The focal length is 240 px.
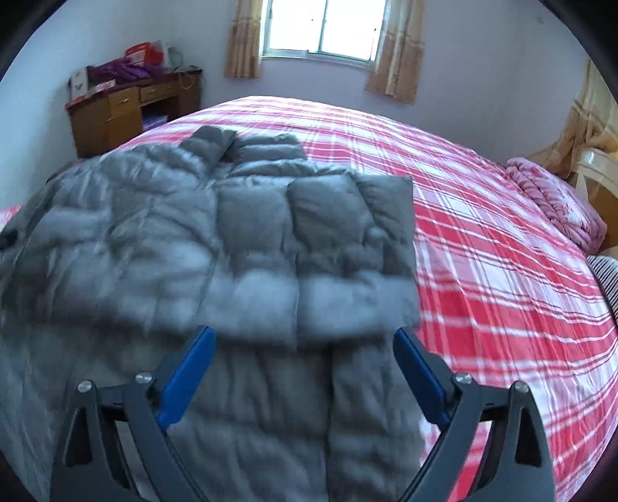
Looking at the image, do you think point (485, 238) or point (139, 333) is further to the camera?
point (485, 238)

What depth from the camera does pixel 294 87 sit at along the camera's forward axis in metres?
1.645

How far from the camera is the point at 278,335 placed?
13.2 centimetres

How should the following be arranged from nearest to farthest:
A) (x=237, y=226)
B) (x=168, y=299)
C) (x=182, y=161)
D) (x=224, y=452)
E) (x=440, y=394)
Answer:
(x=440, y=394), (x=224, y=452), (x=168, y=299), (x=237, y=226), (x=182, y=161)

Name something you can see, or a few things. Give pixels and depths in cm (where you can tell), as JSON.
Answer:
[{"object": "wooden desk", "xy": [127, 112], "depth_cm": 101.9}, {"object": "pink blanket", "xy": [556, 201]}, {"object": "window", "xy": [320, 27]}, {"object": "large grey quilted puffer jacket", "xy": [239, 247], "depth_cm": 18.7}]

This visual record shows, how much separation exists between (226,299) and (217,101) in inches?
95.08

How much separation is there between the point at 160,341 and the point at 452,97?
2.331 metres

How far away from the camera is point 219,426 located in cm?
9.5

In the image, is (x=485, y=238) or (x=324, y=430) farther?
(x=485, y=238)

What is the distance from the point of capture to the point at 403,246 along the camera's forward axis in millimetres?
184

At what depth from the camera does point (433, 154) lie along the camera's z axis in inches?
24.48

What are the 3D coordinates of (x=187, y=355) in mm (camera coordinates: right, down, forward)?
(-46, 36, 81)

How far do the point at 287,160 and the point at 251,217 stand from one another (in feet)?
0.435

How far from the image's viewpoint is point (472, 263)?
24.8 centimetres

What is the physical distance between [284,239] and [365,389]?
12.8 centimetres

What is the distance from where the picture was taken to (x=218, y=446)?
0.087 meters

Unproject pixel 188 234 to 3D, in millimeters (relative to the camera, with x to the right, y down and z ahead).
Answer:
(-95, -25, 182)

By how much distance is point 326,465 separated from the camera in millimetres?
87
